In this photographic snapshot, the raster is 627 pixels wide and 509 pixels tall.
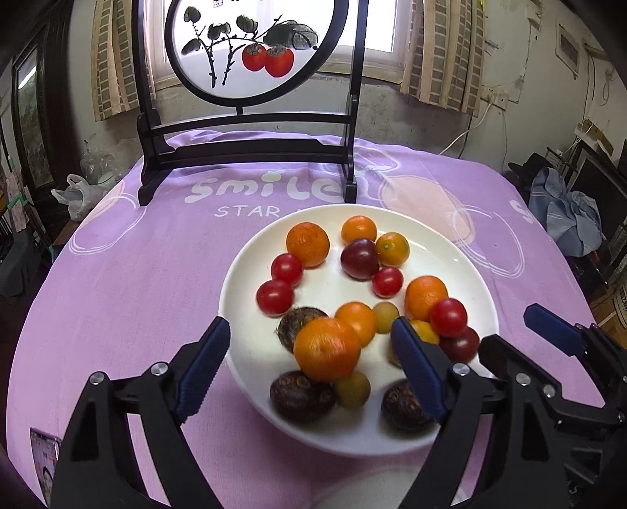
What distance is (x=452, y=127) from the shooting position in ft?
2.69

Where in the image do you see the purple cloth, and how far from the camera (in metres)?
(137, 274), 0.228 metres

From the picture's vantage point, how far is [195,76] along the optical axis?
27.2 centimetres

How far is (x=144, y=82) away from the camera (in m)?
0.24

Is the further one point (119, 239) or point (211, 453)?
point (119, 239)

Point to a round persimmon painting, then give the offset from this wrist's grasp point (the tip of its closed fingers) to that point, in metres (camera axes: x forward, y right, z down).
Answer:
(251, 156), offset (0.230, -0.095, -0.199)

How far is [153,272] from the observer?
232 mm

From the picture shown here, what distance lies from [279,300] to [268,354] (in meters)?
0.04

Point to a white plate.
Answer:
(235, 282)

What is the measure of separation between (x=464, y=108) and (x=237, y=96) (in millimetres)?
821

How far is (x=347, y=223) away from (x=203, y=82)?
0.32m

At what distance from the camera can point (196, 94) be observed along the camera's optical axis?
294mm

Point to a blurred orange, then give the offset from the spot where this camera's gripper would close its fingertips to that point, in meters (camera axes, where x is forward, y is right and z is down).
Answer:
[327, 349], offset (0.008, 0.011, 0.021)

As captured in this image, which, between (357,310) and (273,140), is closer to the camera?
(357,310)

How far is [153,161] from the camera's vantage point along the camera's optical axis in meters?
0.34

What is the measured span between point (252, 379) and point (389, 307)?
12.1 centimetres

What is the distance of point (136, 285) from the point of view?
218 millimetres

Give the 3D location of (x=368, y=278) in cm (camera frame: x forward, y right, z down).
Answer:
(22.8, 5.7, 2.0)

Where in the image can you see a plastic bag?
(78, 192)

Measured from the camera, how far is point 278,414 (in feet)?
0.42

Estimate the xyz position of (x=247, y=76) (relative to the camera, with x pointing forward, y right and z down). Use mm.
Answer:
(260, -88, -255)

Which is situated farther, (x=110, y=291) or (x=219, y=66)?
(x=219, y=66)
